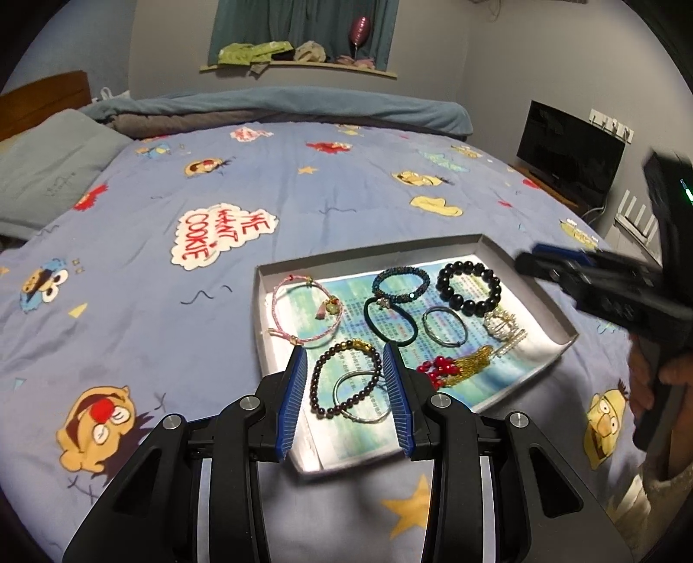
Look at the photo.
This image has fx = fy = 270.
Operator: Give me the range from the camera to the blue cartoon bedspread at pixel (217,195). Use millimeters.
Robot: 410 mm from the camera.
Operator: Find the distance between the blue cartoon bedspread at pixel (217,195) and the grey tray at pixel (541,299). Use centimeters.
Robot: Around 51.3 cm, point to point.
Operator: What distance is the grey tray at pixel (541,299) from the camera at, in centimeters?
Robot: It's roughly 25.3 cm from the lens.
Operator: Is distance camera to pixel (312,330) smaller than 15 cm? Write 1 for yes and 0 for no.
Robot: 0
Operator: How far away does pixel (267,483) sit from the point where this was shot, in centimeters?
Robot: About 13.4 cm.
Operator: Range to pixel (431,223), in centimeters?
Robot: The depth is 40.2 cm.
